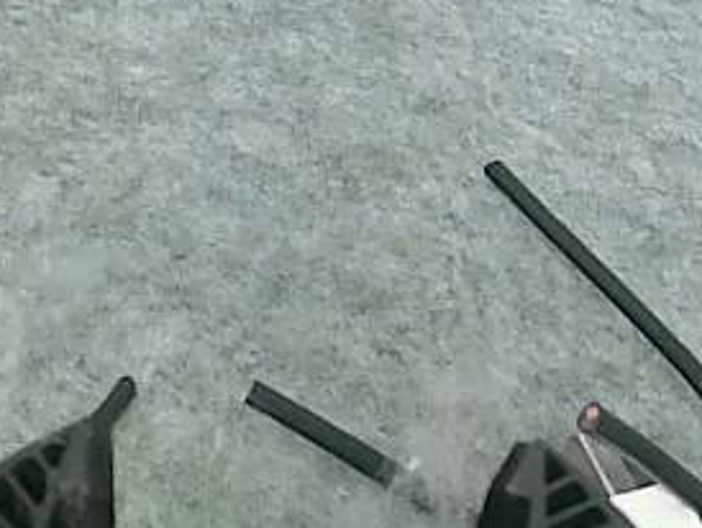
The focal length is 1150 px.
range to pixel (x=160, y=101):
25.9 centimetres
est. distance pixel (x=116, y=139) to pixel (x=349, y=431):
8.3 centimetres
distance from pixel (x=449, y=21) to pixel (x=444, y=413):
11.9 centimetres
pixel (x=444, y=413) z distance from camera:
22.9 centimetres
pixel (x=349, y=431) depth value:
22.0 centimetres
